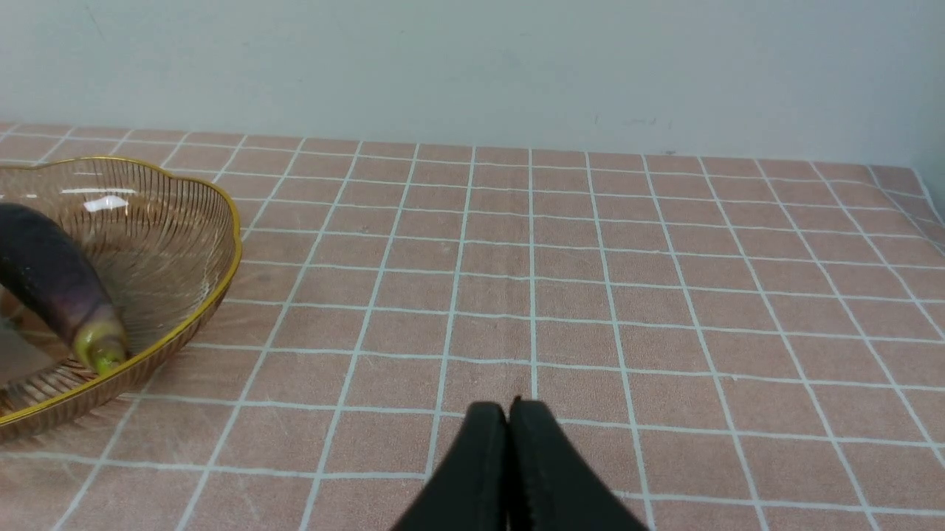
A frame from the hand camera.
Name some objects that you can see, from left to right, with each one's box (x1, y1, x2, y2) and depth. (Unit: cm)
- brown glass bowl: [0, 156, 242, 442]; 45.1 cm
- purple eggplant: [0, 202, 128, 375]; 34.8 cm

